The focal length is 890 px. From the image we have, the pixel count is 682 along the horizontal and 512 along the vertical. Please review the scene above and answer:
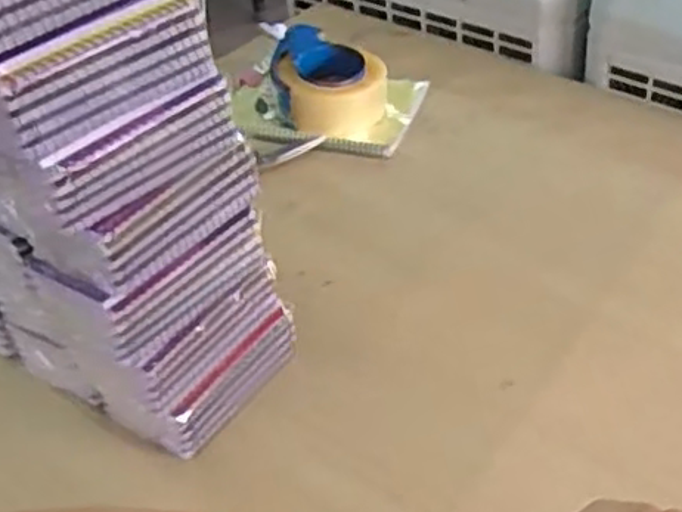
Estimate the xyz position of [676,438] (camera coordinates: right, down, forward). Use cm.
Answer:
(26.2, 14.4, 67.5)

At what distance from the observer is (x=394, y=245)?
904 millimetres

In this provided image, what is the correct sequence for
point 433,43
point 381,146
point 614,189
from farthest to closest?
point 433,43
point 381,146
point 614,189

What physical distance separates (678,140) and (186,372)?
64.1cm

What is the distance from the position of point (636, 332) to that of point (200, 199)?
39.2cm

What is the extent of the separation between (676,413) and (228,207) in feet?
1.268

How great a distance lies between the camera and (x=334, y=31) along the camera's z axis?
1.346 m

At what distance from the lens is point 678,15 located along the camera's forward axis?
0.988 m

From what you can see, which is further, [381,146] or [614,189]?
[381,146]

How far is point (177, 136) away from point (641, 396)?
415 mm

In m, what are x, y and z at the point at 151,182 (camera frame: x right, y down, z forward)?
(-0.119, -0.048, 0.590)

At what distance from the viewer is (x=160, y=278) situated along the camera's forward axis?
0.628m

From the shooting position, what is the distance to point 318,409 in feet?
2.501

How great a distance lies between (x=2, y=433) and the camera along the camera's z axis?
780mm

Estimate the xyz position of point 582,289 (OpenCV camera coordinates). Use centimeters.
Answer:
(22.3, 3.2, 80.3)

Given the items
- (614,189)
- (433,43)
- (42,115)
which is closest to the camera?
(42,115)

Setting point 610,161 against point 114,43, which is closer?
point 114,43

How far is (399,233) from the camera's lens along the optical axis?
0.921 metres

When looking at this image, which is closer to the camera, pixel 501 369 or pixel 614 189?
pixel 501 369

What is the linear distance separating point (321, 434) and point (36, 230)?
0.895 ft

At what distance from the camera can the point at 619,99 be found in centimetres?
108.3

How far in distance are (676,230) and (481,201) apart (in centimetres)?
21.1

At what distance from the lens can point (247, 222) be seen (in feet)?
2.242
